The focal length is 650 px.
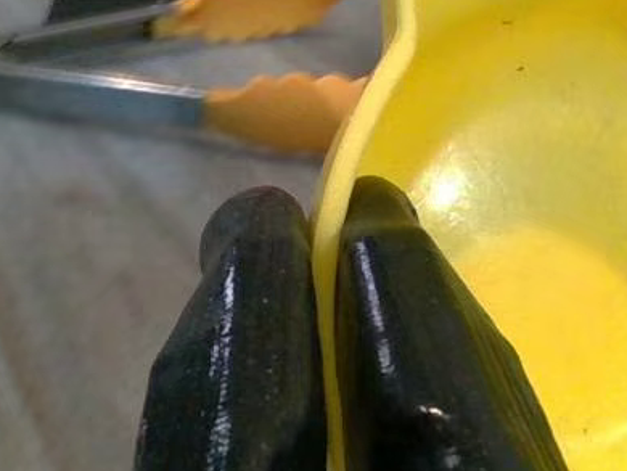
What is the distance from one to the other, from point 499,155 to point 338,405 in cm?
8.6

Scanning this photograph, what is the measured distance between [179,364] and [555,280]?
10.3 cm

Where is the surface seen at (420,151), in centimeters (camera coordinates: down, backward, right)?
(-1.7, -13.1, 2.2)

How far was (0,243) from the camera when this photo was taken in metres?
0.171

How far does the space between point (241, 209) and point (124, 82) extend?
5.48 inches

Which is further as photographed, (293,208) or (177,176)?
(177,176)

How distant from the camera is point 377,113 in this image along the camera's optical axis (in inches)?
3.31

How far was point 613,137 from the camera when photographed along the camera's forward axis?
0.484ft

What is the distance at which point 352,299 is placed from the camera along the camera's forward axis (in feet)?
0.229

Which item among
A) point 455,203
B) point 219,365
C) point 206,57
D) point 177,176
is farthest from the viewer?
point 206,57

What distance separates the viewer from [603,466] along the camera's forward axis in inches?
5.57

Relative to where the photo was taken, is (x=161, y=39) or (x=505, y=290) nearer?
(x=505, y=290)

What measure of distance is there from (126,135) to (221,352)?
6.19 inches

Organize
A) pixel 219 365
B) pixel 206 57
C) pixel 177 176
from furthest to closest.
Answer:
pixel 206 57
pixel 177 176
pixel 219 365

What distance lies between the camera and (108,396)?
0.149 meters

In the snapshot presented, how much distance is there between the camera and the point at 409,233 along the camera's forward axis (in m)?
0.074

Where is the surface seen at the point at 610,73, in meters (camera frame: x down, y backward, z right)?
(-0.037, -0.147, 0.068)

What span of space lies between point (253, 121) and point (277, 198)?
11.9 cm

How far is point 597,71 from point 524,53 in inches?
0.79

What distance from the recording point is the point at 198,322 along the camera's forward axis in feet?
0.216

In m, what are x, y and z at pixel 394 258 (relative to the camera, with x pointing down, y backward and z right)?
(0.002, -0.071, 0.009)

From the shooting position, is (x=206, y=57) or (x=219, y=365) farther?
(x=206, y=57)

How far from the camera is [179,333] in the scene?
0.066 meters
